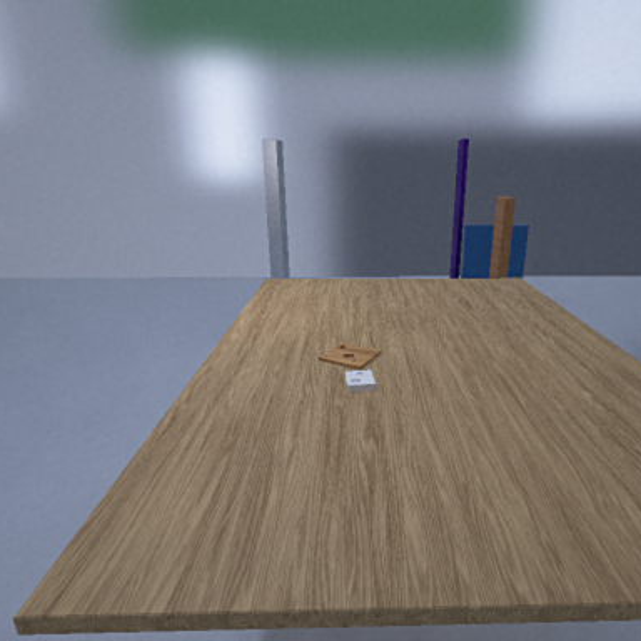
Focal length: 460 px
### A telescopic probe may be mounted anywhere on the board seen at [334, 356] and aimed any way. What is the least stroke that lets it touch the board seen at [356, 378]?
about 3.7 centimetres

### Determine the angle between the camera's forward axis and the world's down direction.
about 71°

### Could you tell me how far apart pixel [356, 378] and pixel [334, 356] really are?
about 15.4 centimetres

